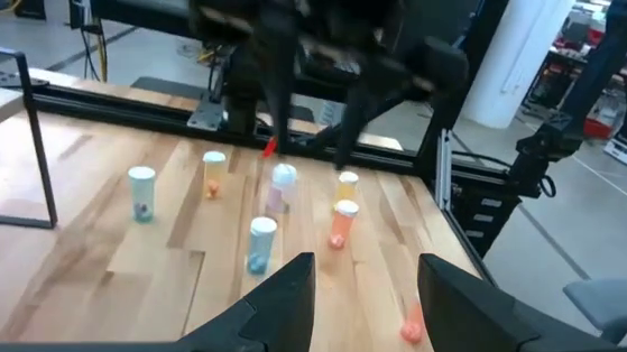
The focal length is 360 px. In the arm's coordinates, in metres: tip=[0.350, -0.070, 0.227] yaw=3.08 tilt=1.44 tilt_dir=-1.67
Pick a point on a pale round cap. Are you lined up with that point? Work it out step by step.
Pale round cap: at (352, 175)
Going straight down, the gripper lands: below the picture
Error right in the picture ~ 0.049 m
Error up in the picture ~ 0.397 m
Picture right, in the arm's axes = (cos(yaw), sin(yaw)) = (cos(3.08), sin(3.08)) = (-0.998, 0.062)
Picture up, in the arm's axes = (-sin(yaw), cos(yaw)) = (-0.062, -0.998)
Move = error right * picture right + error up * picture up = 0.049 * (-0.998, 0.062) + 0.397 * (-0.062, -0.998) = (-0.074, -0.393) m
Target = tip + move = (0.350, -0.070) + (-0.074, -0.393) = (0.276, -0.463) m
Length of the move = sqrt((-0.074)**2 + (-0.393)**2) = 0.400 m
Lined up (within 0.02 m)? 0.400 >= 0.02, so no
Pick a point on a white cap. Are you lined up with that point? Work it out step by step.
White cap: at (263, 225)
Going straight down, the gripper lands: below the picture
Error right in the picture ~ -0.051 m
Error up in the picture ~ 0.234 m
Picture right, in the arm's axes = (cos(yaw), sin(yaw)) = (cos(3.08), sin(3.08)) = (-0.998, 0.062)
Picture up, in the arm's axes = (-sin(yaw), cos(yaw)) = (-0.062, -0.998)
Move = error right * picture right + error up * picture up = -0.051 * (-0.998, 0.062) + 0.234 * (-0.062, -0.998) = (0.036, -0.237) m
Target = tip + move = (0.350, -0.070) + (0.036, -0.237) = (0.386, -0.307) m
Length of the move = sqrt(0.036**2 + (-0.237)**2) = 0.240 m
Lined up (within 0.02 m)? 0.240 >= 0.02, so no
